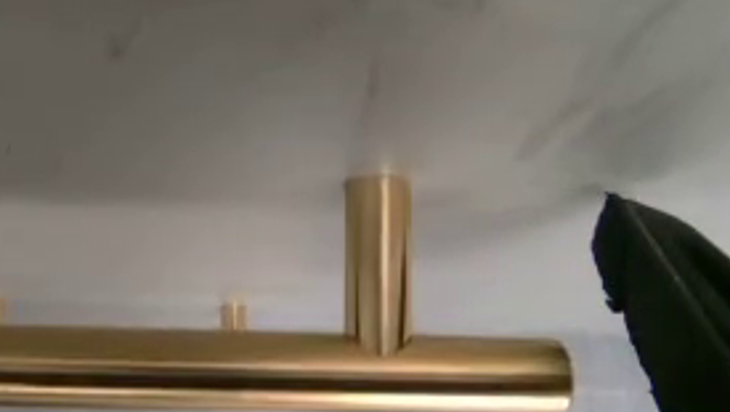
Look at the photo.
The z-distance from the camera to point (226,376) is 135 mm.
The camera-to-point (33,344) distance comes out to 129 mm.
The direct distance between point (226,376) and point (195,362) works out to 5 mm.
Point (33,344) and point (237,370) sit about 33 mm from each other.
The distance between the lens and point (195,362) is 135 mm.
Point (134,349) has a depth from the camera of 131 mm.
